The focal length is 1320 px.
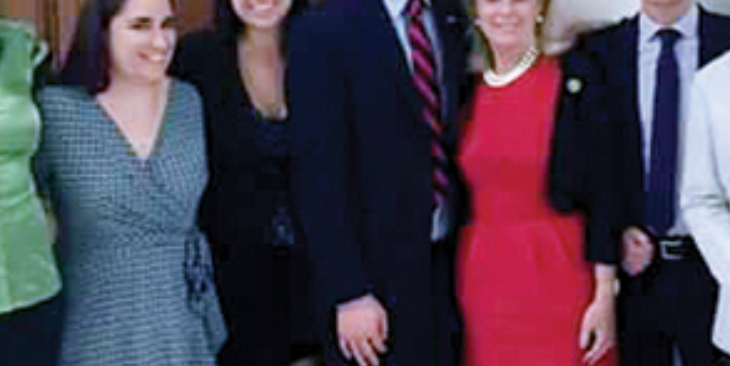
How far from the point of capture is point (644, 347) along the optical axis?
2.81 m

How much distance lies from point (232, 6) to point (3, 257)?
0.72m

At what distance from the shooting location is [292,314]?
2843 mm

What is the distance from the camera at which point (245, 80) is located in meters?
2.80

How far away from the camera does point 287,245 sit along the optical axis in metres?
2.79

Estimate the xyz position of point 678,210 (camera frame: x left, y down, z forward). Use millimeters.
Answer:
(-651, 58, 2694)

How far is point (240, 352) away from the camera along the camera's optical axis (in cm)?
282

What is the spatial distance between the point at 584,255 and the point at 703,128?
382mm

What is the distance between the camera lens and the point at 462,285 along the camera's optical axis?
270cm

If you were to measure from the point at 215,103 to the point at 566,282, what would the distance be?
2.66 ft

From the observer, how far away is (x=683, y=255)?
8.88ft

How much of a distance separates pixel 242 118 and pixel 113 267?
0.40 metres

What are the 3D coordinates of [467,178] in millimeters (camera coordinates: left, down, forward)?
(-207, -10, 2670)

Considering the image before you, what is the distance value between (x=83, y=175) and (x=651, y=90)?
1164 millimetres

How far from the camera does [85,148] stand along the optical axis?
257cm

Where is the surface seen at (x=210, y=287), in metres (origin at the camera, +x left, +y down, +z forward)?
(0.31, 0.21, 2.72)

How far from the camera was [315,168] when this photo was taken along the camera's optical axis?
2.62m

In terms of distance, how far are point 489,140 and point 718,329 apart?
581 millimetres
